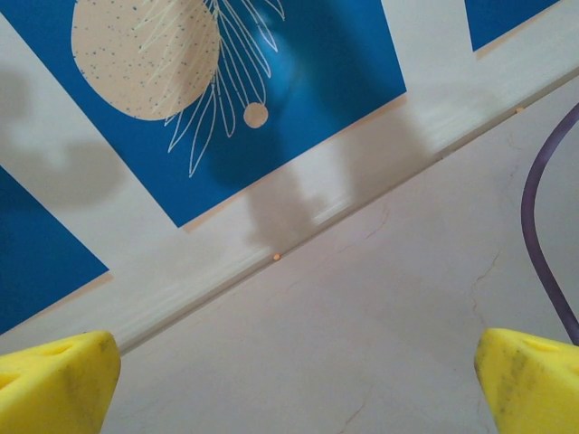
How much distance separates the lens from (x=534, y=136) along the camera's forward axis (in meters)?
0.537

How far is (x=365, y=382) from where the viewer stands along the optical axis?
0.367 meters

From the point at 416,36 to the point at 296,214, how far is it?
1.071ft

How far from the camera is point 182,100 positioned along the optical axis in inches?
18.54

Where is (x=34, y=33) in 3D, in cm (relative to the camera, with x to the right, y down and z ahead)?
(-28.7, -20.6, 39.6)

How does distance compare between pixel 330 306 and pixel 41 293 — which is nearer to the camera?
pixel 330 306

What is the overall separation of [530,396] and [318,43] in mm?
499

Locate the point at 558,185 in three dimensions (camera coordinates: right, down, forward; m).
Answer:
(0.342, -0.039, 0.448)

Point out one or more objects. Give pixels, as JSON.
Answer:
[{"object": "purple cable", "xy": [529, 227]}]

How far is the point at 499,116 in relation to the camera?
62.1 cm

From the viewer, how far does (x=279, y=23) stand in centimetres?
46.4

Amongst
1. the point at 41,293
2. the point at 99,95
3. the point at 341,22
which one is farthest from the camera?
the point at 41,293

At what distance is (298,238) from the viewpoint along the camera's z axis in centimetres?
60.8

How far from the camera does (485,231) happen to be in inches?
17.58

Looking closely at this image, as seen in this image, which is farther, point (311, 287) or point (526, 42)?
point (526, 42)

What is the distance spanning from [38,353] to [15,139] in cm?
47.2

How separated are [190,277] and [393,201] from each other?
0.354 meters

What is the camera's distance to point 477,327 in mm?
358
